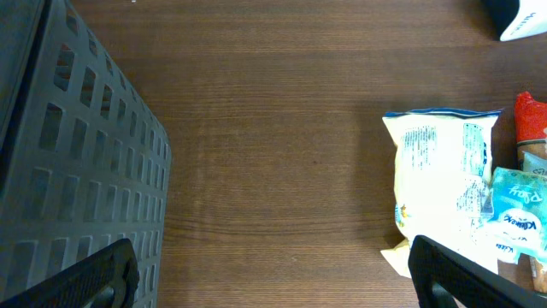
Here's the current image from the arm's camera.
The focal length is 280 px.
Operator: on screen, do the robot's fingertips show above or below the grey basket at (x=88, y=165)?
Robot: In the camera image, the robot's fingertips are below the grey basket at (x=88, y=165).
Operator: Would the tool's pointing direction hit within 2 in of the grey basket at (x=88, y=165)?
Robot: No
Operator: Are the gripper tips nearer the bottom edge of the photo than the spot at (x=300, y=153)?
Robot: Yes.
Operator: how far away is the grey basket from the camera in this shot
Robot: The grey basket lies at roughly 6.9 in from the camera.
